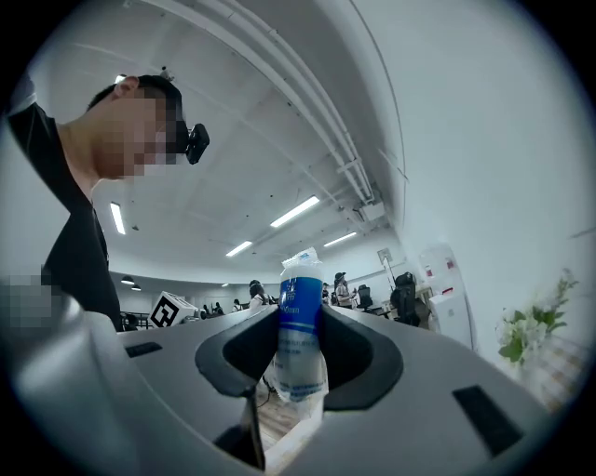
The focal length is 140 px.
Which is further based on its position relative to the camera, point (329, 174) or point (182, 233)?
point (182, 233)

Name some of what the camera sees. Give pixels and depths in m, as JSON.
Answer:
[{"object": "bottle", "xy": [301, 328], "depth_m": 0.091}]

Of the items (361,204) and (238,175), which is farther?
(361,204)

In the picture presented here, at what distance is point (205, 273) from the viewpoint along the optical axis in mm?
4304

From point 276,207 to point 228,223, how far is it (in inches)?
62.55

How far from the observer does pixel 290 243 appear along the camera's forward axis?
553.2cm

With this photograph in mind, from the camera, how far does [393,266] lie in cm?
459.5

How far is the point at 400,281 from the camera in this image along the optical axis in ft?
6.370

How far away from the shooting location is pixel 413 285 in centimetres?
160.6

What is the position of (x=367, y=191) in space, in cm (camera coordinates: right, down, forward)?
(133.0, -89.0, 249.1)

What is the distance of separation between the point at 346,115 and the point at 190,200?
3.814 metres

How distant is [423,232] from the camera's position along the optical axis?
153.7 cm

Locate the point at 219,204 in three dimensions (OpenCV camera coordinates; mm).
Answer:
(-2067, -832, 3327)

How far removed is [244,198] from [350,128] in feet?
9.046

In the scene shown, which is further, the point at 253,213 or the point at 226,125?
the point at 253,213

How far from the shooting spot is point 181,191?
2645 millimetres

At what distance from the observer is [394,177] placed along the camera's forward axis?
5.887ft

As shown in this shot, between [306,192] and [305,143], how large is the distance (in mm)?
1281
